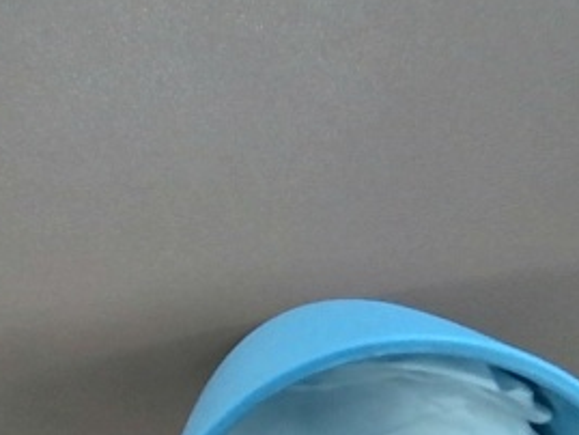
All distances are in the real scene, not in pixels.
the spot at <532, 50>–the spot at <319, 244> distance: 73mm.
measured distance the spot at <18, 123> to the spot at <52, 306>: 48mm.
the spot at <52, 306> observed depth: 211mm.
